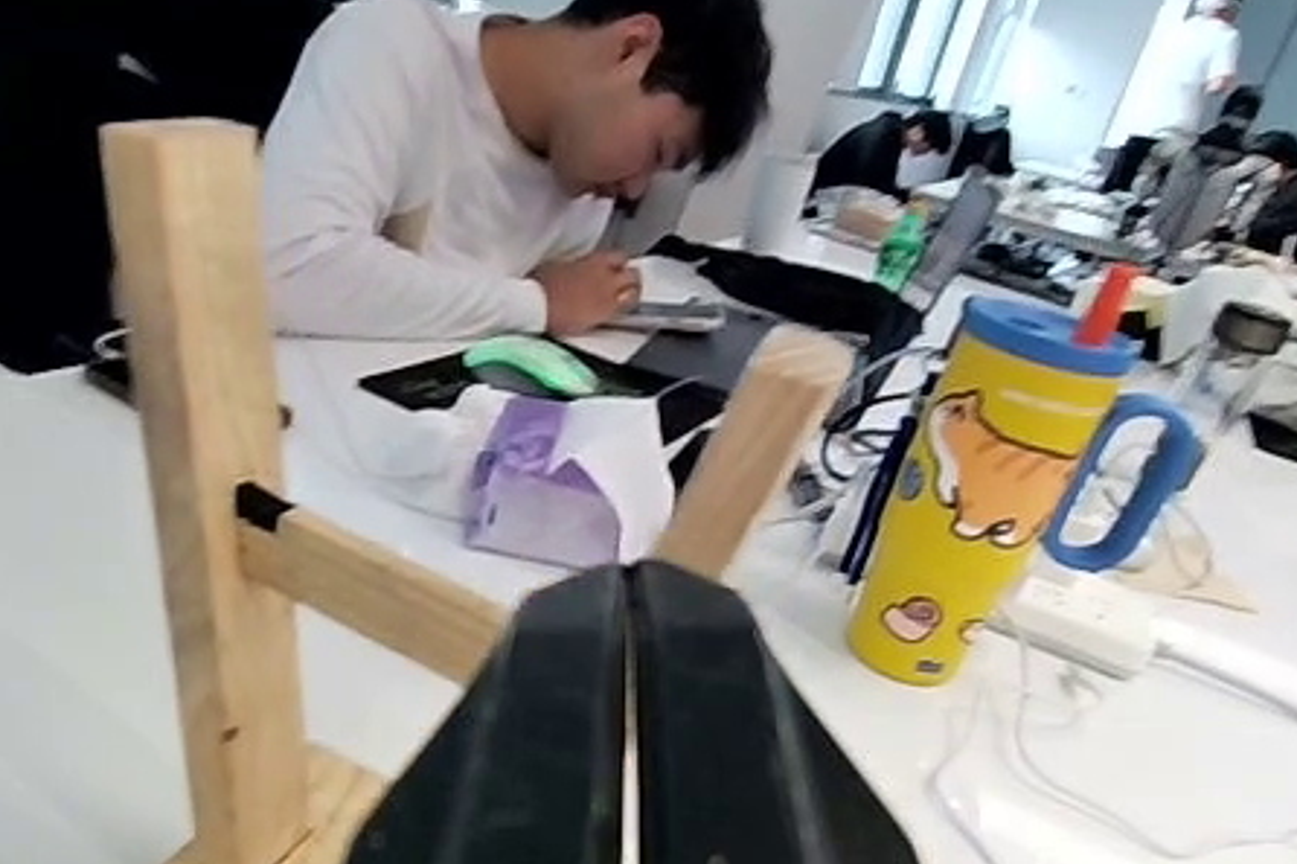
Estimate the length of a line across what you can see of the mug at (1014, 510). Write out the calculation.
True span: about 12.3 cm
Opposite edges: (901, 463), (1127, 557)
Span in the image = sqrt((1127 - 901)^2 + (557 - 463)^2) = 245 px
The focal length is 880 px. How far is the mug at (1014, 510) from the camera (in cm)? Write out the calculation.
Depth = focal length * true span / span in the image = 880 * 12.3 / 245 = 44.2 cm
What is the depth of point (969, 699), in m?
0.50
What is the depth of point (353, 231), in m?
0.79
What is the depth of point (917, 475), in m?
0.46
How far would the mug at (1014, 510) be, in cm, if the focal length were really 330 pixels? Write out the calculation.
Depth = focal length * true span / span in the image = 330 * 12.3 / 245 = 16.6 cm
